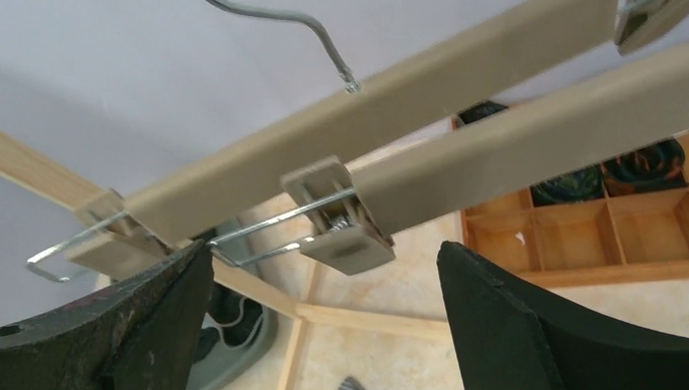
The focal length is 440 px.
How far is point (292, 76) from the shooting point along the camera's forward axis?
630mm

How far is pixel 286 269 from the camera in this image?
70.3cm

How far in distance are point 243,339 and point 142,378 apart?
58.5 centimetres

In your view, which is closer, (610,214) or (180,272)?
(180,272)

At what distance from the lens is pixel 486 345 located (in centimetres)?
10.6

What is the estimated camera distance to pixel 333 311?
602 millimetres

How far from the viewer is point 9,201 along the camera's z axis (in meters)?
0.778

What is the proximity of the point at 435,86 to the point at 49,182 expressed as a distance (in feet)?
0.945

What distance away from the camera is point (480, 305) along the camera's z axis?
0.360ft

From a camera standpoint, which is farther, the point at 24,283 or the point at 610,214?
the point at 24,283

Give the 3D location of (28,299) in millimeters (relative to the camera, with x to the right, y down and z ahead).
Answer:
(-582, 192, 783)

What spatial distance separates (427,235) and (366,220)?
51.3cm

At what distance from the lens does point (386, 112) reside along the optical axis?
15.3cm

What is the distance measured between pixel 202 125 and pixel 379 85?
25.25 inches

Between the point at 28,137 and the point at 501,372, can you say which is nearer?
the point at 501,372

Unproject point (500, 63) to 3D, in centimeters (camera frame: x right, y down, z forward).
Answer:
(5.4, -4.6, 15.0)

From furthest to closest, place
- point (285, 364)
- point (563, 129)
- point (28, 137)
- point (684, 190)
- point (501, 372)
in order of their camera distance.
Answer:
1. point (28, 137)
2. point (285, 364)
3. point (684, 190)
4. point (563, 129)
5. point (501, 372)

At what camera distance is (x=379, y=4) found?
0.523m

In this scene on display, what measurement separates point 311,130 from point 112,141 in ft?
2.423

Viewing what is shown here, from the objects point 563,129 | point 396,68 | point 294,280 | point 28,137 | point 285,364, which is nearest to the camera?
point 563,129

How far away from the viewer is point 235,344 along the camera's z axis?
0.641 m

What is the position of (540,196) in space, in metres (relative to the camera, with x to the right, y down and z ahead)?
(0.247, 0.001, 0.548)

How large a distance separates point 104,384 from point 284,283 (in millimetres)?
625
